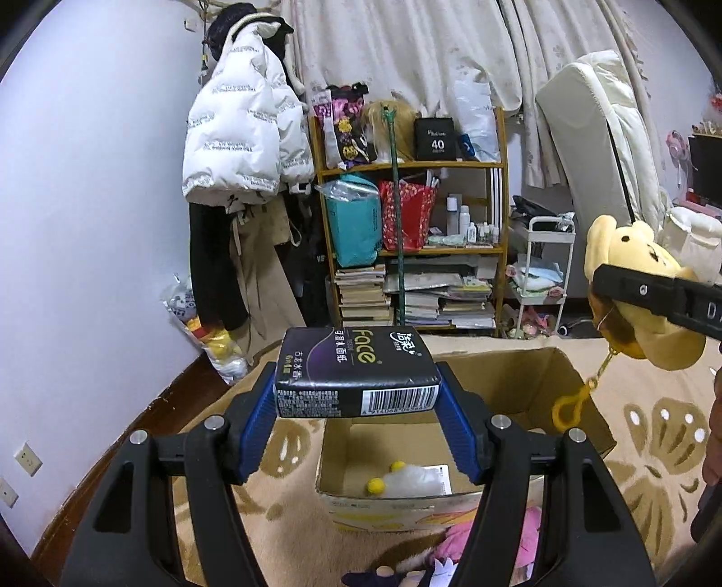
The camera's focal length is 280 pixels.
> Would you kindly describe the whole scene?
In the foreground, a gripper with blue pads holds a black pack in front of an open cardboard box resting on a beige, flower-patterned blanket. Part of another gripper arm and a yellow plush toy appear at the right. Behind them are a wooden shelf full of bags, bottles and papers, a white cart, and coats hanging by a pale wall.
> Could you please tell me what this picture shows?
A gripper holds a black pack in front of an open cardboard box in a cluttered room, with a second gripper arm and a yellow plush toy at the right.
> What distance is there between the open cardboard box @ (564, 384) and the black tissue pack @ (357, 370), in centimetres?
26.0 centimeters.
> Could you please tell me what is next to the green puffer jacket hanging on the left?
The puffer jacket is white, not green; beige and black clothes hang by it.
